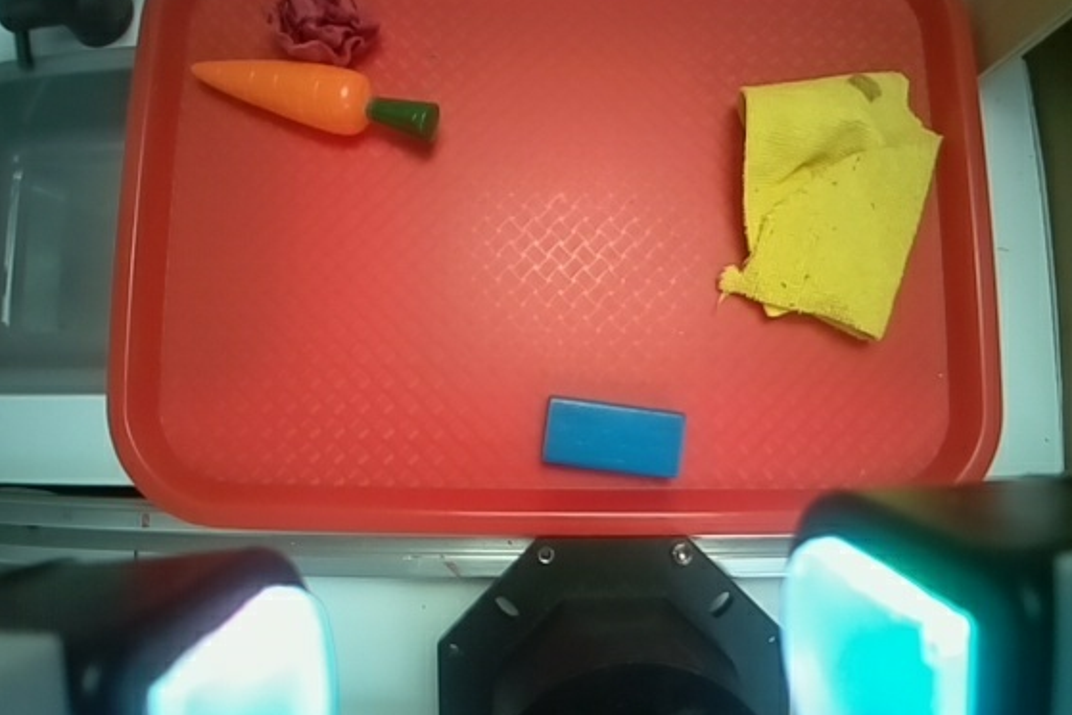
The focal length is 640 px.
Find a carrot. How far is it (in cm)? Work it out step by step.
Position in the image: (323, 96)
Opposite edges: (306, 123), (323, 66)
Apparent span = √((323 − 306)² + (123 − 66)²) = 59 px
Real span ≈ 2.7 cm
Depth = focal length × real span / apparent span = 640 × 2.7 / 59 = 29.3 cm
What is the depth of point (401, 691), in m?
0.277
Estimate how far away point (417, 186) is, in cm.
29.5
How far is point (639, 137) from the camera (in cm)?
29.9
